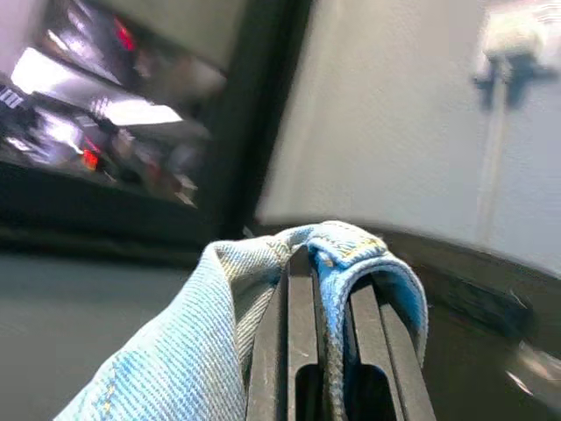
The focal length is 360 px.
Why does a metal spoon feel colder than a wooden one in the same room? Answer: Metal conducts heat away from your hand faster than wood does.
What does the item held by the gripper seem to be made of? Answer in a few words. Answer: Light blue denim fabric
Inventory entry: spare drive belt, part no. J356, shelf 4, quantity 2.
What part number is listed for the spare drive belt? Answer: The part number listed for the spare drive belt is J356.
what depth is the denim near x=218, y=298 at
[inches] Answer: 3.2 inches
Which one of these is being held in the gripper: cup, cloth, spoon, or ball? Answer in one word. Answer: Cloth
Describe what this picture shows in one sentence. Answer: A gripper holds a piece of light blue fabric up in front of a pale wall, with a dark-framed glossy surface and other blurry things in the background.
Where along the depth axis is the point at x=480, y=70, counting from the camera, in inches? Answer: 17.8 inches
